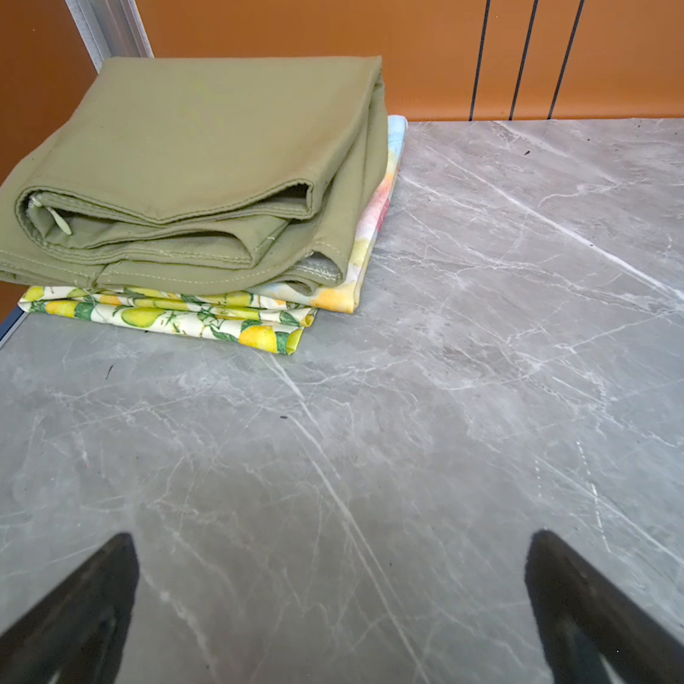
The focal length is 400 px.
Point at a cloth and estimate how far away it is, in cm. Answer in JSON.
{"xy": [207, 176], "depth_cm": 21.9}
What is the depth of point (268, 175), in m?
0.21
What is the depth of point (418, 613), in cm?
13.9
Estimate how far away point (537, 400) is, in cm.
18.6
